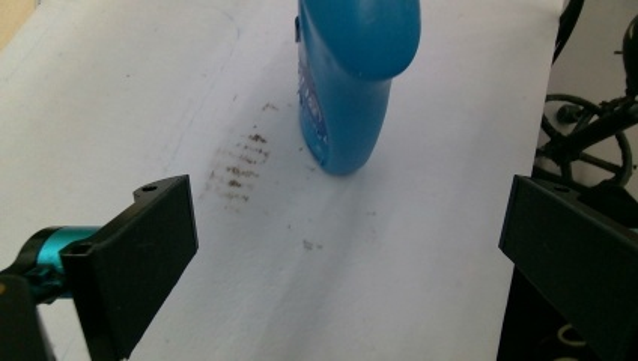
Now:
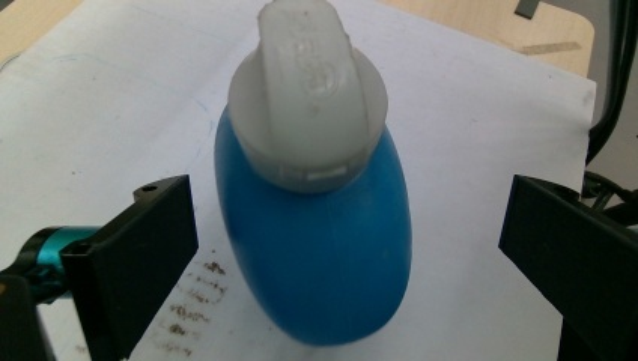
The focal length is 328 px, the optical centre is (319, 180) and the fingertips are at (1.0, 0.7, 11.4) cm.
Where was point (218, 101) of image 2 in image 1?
[244, 12]
